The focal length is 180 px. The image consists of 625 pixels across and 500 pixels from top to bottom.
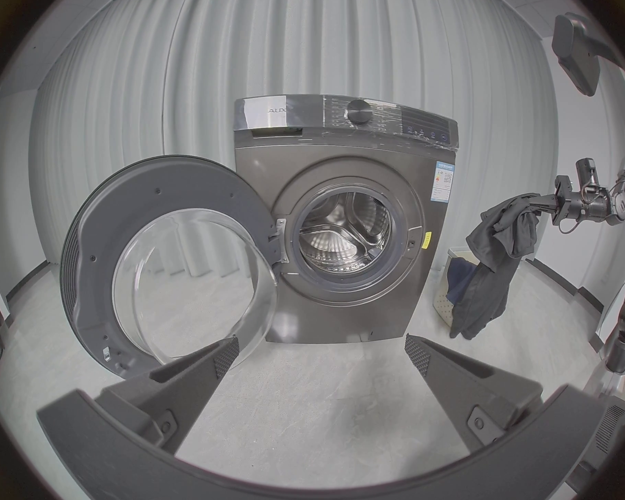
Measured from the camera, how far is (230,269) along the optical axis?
3.683ft

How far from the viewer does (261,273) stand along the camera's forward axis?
0.369 meters

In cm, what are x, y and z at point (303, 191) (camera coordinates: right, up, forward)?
(-2.4, 15.0, 44.1)

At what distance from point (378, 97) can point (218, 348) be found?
3.617 feet

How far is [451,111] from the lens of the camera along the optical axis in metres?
0.684

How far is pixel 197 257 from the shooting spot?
3.336 ft

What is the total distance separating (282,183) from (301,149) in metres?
0.096

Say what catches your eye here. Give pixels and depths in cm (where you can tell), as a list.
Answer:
- long dark garment (494, 261)
- open door (167, 261): 96.8 cm
- washing machine (346, 214): 75.2 cm

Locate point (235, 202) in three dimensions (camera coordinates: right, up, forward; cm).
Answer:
(-14.7, 9.0, 31.7)

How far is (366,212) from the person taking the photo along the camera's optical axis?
77.3 cm

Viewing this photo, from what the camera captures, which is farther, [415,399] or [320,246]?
[320,246]

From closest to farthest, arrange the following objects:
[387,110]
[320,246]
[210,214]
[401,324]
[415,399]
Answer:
1. [210,214]
2. [387,110]
3. [415,399]
4. [401,324]
5. [320,246]

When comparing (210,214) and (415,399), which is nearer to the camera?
(210,214)

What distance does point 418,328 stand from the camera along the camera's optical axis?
0.752m

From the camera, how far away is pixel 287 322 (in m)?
0.631

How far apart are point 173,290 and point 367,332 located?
114.5 cm

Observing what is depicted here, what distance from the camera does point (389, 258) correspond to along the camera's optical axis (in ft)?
1.725

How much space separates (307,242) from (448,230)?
3.314 feet
